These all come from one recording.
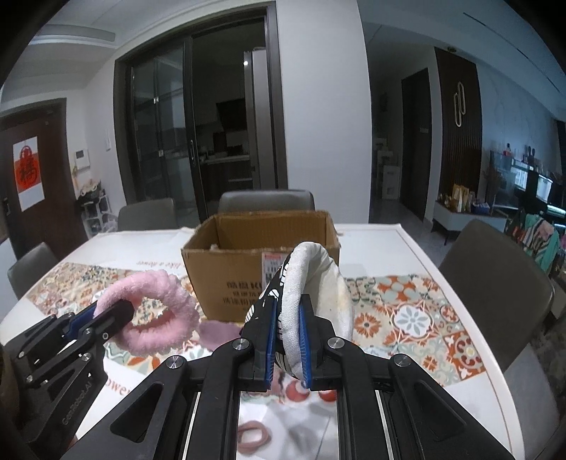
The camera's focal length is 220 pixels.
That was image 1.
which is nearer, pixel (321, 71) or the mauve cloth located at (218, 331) mauve cloth located at (218, 331)
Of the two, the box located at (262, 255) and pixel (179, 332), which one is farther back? box located at (262, 255)
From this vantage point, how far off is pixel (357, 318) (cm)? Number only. 35.1
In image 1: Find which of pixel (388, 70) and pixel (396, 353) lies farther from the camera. pixel (388, 70)
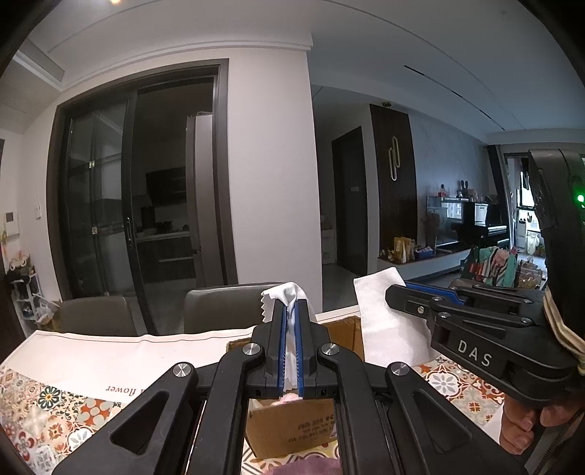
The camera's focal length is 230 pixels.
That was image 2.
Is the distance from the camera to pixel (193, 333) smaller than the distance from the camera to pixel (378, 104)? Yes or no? yes
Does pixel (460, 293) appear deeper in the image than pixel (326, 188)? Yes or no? no
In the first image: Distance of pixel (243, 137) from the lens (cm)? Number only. 331.4
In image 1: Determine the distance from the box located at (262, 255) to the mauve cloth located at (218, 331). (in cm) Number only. 14.4
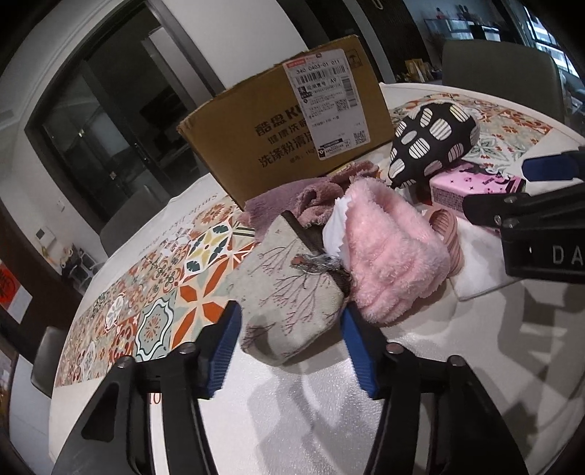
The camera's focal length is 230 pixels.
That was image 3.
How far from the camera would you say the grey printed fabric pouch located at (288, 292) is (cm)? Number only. 12.7
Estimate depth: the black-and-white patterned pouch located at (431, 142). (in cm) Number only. 12.9
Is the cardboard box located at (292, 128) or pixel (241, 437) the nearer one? pixel (241, 437)
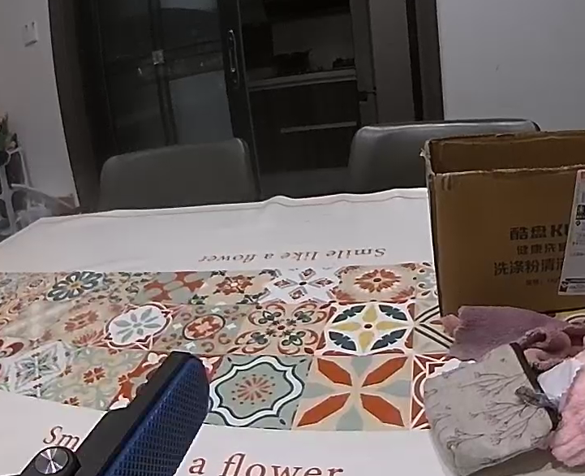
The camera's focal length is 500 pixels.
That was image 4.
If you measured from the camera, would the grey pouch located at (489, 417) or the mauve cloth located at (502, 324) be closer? grey pouch
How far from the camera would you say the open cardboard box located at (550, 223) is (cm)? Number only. 39.3
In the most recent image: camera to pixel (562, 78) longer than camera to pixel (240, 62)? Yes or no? no
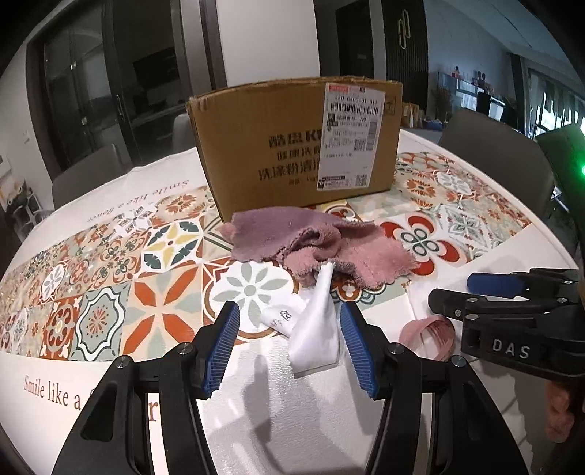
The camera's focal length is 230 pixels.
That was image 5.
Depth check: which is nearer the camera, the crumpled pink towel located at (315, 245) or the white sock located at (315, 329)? white sock
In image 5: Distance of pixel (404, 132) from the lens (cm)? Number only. 52.1
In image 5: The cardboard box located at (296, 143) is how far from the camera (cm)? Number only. 20.7
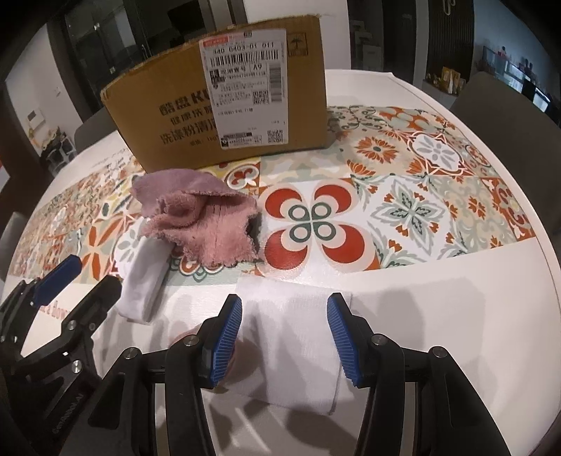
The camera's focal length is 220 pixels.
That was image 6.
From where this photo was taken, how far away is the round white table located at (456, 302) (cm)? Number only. 11.7
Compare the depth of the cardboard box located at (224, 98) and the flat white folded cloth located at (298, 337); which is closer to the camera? flat white folded cloth
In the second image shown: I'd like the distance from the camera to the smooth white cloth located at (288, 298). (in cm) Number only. 13.4
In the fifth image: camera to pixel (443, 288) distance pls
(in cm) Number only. 16.7
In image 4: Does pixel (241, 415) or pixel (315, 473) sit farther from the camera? pixel (241, 415)
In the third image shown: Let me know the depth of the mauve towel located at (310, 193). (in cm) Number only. 18.6
